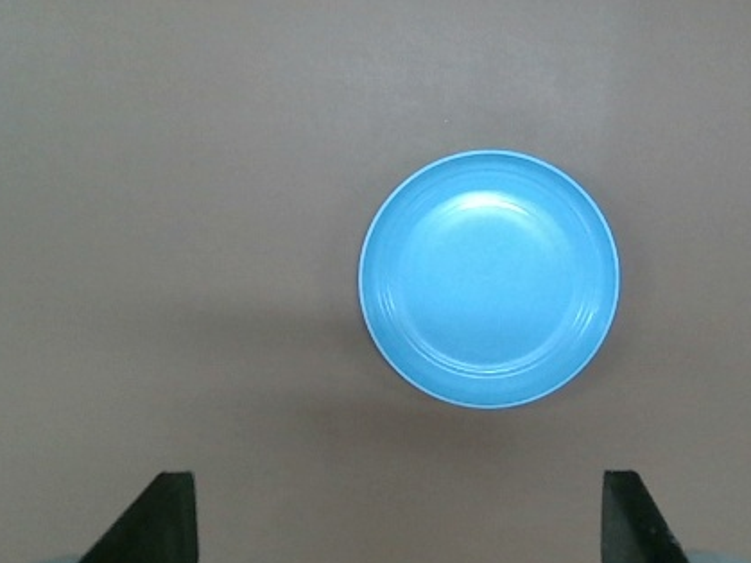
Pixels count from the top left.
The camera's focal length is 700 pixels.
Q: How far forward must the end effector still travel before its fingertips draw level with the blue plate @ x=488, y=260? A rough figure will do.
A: 38cm forward.
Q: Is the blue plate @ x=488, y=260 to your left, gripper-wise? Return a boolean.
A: false
